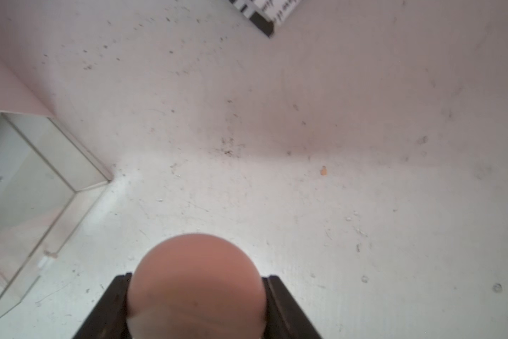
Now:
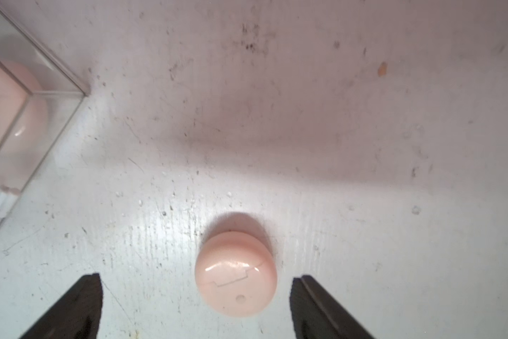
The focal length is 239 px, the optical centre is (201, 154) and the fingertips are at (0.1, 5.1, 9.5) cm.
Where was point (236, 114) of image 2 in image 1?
[219, 199]
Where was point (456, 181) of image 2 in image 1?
[392, 256]
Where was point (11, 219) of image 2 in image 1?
[45, 276]
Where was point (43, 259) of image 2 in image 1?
[67, 311]
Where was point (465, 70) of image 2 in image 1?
[384, 173]
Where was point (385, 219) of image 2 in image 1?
[341, 286]
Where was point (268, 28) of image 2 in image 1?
[239, 141]
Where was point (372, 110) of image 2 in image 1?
[320, 199]
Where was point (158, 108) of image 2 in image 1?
[162, 193]
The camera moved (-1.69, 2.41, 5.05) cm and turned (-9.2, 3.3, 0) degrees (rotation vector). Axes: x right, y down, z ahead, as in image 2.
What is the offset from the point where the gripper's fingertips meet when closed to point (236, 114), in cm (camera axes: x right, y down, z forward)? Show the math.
Same point in image 1: (219, 199)
Lens distortion: small, but non-square pixels can throw off triangulation
Estimated depth ≈ 13.7 cm
Right of the camera ≈ 2.0 cm
Down from the camera ≈ -2.1 cm
Offset = (right, down, depth) - fingertips = (2.0, -2.1, 13.7) - (0.1, 5.1, 9.5) = (1.9, -7.2, 4.2) cm
Between the fingers? no
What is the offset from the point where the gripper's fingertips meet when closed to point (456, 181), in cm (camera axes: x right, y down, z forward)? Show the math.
Same point in image 1: (392, 256)
Lens distortion: small
With the camera's turn undone = (392, 256) rotated by (9.2, -3.3, 0) degrees = (362, 210)
Parallax in x = 362 - 456 = -94 px
Pixels from centre = 362 - 201 = 161 px
Depth = (focal length · move right - pixels from centre · move ahead) / parallax = (239 · (-1.69) - 161 · 5.05) / (-94) = (-403.91 - 813.05) / (-94) = -1216.96 / (-94) = 12.9 cm
Right of the camera = (x - centre x) · depth / focal length = (456 - 201) · 12.9 / 239 = 13.8 cm
Down from the camera = (y - centre y) · depth / focal length = (181 - 154) · 12.9 / 239 = 1.5 cm
Offset = (right, down, depth) - fingertips = (13.8, 1.5, 12.9) - (0.1, 5.1, 9.5) = (13.7, -3.6, 3.4) cm
Between the fingers? no
